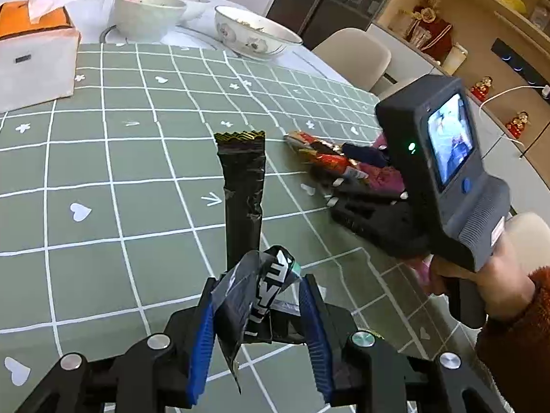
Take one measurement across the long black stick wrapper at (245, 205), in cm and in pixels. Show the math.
Actual size ≈ 4.5 cm
Opposite edges: (239, 132), (250, 250)
Apparent size = √((250 − 239)² + (250 − 132)²) = 119 px
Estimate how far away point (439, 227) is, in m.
0.156
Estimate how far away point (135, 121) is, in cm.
24.1
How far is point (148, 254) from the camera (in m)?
0.170
